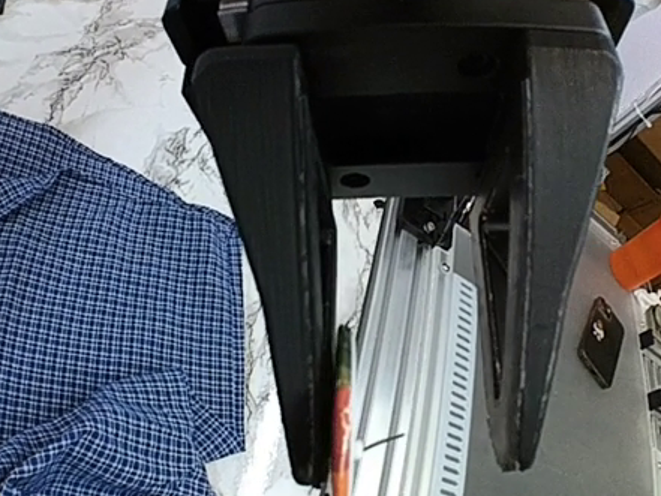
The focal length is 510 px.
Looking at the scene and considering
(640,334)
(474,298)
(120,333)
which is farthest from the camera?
(640,334)

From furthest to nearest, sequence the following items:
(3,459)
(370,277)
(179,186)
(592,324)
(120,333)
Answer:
(592,324) > (370,277) > (179,186) > (120,333) > (3,459)

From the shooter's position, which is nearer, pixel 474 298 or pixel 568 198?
pixel 568 198

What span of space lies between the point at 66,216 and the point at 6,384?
13.3 centimetres

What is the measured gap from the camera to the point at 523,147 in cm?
8.0

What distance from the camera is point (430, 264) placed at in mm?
520

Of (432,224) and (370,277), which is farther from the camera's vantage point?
(432,224)

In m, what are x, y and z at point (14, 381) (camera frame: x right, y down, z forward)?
(-0.194, 0.080, 0.262)

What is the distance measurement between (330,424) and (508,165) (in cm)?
6.2

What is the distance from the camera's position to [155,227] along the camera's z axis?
37.2cm

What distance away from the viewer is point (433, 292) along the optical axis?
0.50 m

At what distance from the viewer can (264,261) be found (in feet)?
0.27

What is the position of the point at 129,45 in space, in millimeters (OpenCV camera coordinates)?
(-205, -207, 462)

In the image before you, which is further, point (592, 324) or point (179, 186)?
point (592, 324)

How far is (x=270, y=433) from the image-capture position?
33.8 centimetres

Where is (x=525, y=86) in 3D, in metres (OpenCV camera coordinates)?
(0.033, -0.027, 0.078)

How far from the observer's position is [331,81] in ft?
0.31

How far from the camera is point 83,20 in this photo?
44.8 cm

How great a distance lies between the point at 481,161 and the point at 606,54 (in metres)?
0.05

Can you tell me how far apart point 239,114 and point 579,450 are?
22.35 inches

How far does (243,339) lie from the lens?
0.36m

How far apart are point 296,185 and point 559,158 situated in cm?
4.4
